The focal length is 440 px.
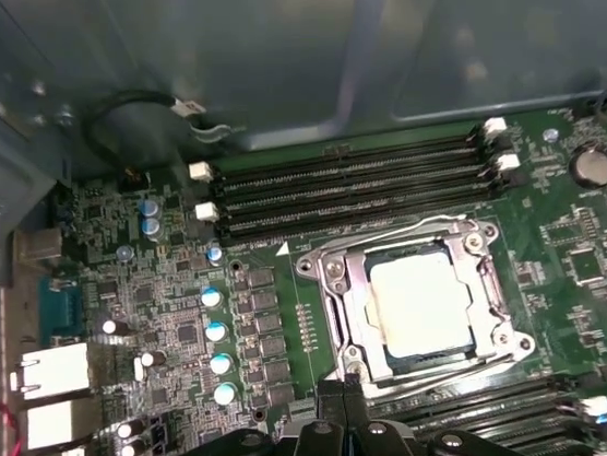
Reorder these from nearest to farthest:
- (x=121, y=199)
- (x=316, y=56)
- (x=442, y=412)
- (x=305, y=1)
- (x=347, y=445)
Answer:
(x=347, y=445) < (x=305, y=1) < (x=316, y=56) < (x=442, y=412) < (x=121, y=199)

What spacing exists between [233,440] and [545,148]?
8.51 inches

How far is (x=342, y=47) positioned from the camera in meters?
0.164

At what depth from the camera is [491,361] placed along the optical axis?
0.194 meters

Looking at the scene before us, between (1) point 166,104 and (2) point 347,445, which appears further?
(1) point 166,104

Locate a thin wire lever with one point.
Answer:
[405, 231]

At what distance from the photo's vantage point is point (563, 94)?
23.0 cm

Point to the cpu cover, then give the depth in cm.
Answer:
(334, 303), 19.8 cm

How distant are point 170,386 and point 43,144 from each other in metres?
0.109

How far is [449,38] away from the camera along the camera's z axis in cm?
16.8

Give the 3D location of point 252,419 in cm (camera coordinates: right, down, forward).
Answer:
(-2.2, 8.2, 18.6)

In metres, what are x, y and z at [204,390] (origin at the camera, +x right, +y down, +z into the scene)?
(-0.043, 0.070, 0.188)

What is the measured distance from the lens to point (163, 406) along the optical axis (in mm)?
186

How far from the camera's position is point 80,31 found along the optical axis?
13.3cm

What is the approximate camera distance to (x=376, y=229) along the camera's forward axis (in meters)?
0.212

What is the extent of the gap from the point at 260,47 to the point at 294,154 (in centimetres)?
7.1

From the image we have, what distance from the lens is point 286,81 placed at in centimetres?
18.0

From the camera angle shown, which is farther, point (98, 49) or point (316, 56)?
point (316, 56)

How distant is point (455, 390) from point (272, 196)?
4.85 inches
